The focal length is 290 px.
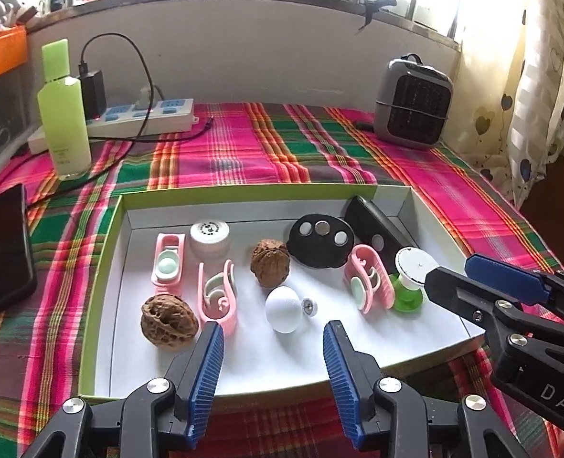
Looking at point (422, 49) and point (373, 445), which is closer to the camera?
point (373, 445)

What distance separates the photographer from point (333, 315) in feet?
0.586

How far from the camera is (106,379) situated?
4.65 inches

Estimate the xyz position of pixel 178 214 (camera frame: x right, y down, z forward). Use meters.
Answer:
(-0.078, -0.011, 0.212)

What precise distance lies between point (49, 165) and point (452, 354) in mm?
453

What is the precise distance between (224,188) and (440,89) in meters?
0.357

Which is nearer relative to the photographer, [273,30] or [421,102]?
[421,102]

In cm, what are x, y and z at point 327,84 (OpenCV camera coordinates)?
(9.7, -30.3, 56.0)

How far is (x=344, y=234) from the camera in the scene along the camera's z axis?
0.668 feet

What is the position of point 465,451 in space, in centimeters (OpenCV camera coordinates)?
(4.6, 5.3, 4.6)

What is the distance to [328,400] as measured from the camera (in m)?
0.136

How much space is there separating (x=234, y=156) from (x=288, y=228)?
13.2 centimetres

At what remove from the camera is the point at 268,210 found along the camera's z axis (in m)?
0.229

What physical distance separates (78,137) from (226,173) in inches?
6.58

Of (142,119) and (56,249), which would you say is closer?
(56,249)

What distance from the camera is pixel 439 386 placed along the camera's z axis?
0.145 meters

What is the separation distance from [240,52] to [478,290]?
0.543 m

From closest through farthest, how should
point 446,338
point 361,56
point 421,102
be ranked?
point 446,338, point 421,102, point 361,56

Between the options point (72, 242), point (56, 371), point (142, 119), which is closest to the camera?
point (56, 371)

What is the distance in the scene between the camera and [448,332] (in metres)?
0.175

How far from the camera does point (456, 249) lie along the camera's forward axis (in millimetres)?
193

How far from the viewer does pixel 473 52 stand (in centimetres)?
49.8

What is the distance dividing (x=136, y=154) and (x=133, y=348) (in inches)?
9.49
